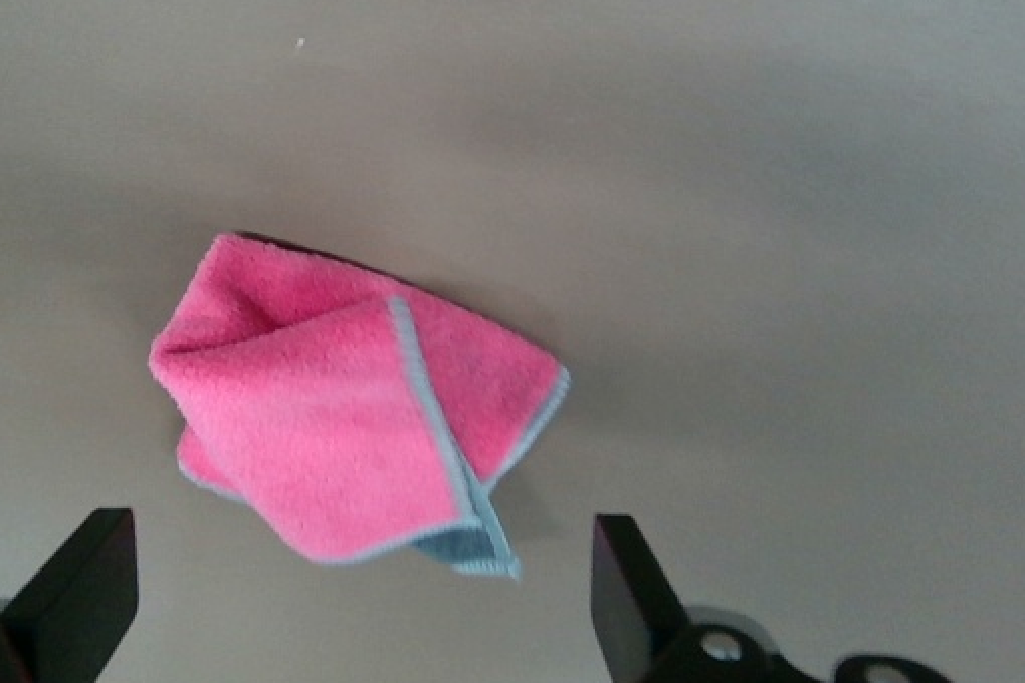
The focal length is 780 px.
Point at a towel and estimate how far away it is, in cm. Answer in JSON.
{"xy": [352, 404], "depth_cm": 24.6}
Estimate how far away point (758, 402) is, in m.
0.289
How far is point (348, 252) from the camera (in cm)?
27.4
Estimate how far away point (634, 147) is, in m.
0.256
